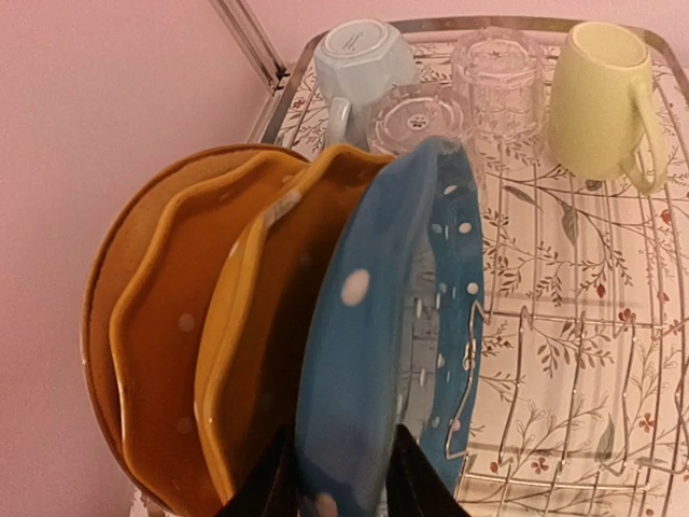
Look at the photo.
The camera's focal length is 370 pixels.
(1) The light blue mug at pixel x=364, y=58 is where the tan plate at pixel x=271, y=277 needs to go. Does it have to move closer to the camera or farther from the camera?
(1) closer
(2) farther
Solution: (2)
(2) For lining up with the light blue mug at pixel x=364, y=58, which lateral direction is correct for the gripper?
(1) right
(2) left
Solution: (1)
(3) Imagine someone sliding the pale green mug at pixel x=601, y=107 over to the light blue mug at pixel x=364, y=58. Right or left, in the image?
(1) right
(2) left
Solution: (2)
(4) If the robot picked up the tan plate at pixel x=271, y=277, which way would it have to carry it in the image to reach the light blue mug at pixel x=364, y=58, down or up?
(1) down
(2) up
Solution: (2)
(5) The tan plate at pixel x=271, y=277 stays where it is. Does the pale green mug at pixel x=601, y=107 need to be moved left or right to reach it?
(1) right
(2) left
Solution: (2)
